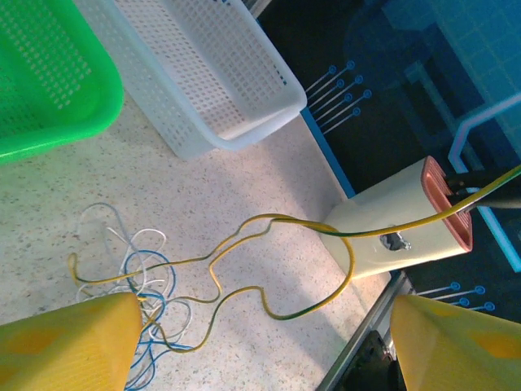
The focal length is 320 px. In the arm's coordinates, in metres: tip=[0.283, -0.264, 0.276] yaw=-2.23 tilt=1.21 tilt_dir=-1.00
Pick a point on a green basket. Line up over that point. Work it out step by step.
Green basket: pixel (60, 81)
Spot straight below the gripper: (56, 373)
Offset right in the image ~ -0.094 m
Offset up in the image ~ 0.251 m
Image right, in the arm's axes = (cos(yaw), sin(yaw)) = (cos(-2.23), sin(-2.23)) = (-0.612, -0.790)
Image up, in the arm's axes = (-sin(yaw), cos(yaw)) = (0.790, -0.612)
Move = offset right * image right + offset up * image up = -0.094 * (-0.612, -0.790) + 0.251 * (0.790, -0.612) = (0.256, -0.079) m
Target = tip + move = (0.283, -0.264) + (0.256, -0.079) = (0.539, -0.343) m
Distance to move = sqrt(0.256**2 + (-0.079)**2) = 0.268 m
Lined up to begin with (within 0.02 m)? 0.268 >= 0.02, so no
